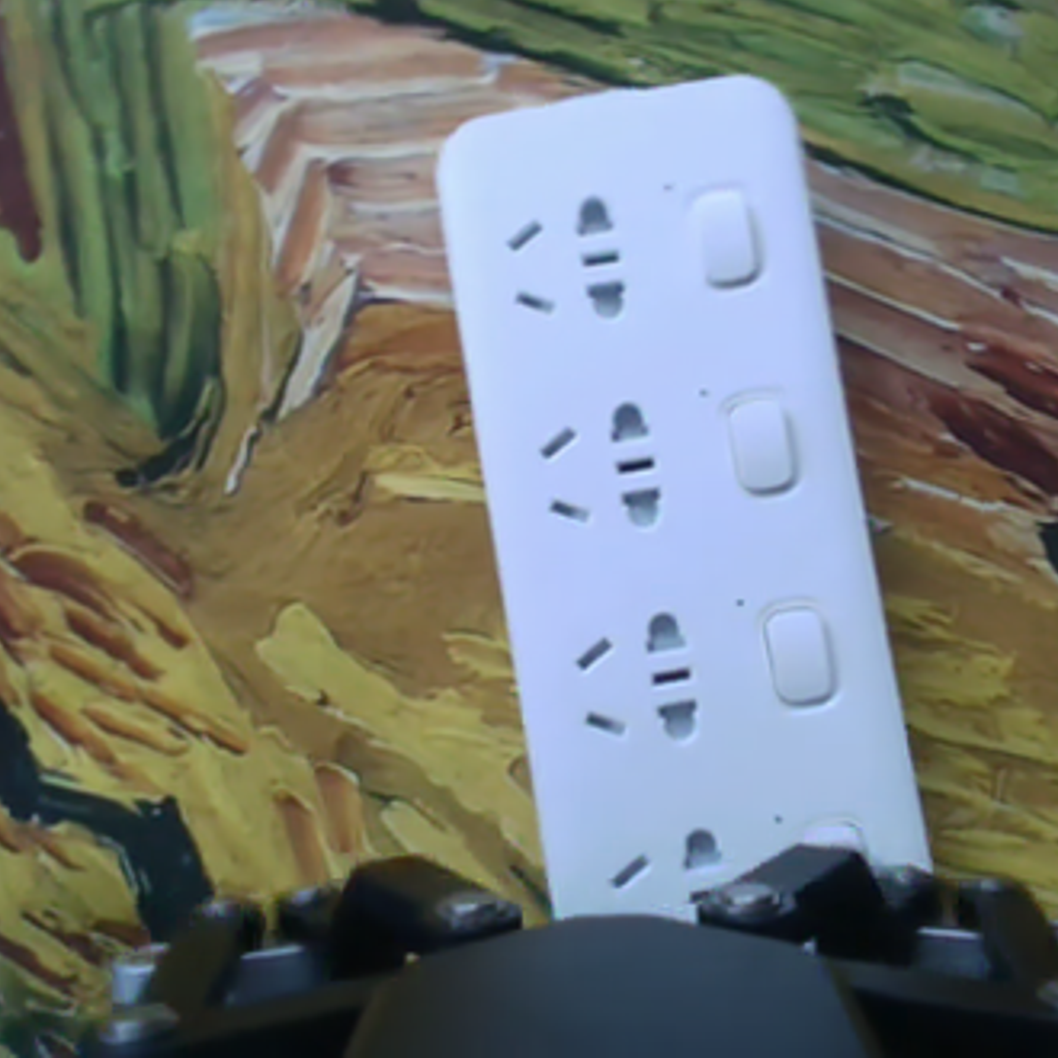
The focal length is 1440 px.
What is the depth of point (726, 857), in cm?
27.3
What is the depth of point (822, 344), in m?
0.281
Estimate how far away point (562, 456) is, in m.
0.278
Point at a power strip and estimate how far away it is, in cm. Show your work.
Pixel: (678, 524)
Opposite edges: (495, 531), (855, 466)
Apparent size = √((855 − 495)² + (531 − 466)²) = 366 px
Physical size ≈ 7.1 cm
Distance from the camera = focal length × physical size / apparent size = 1440 × 7.1 / 366 = 27.9 cm
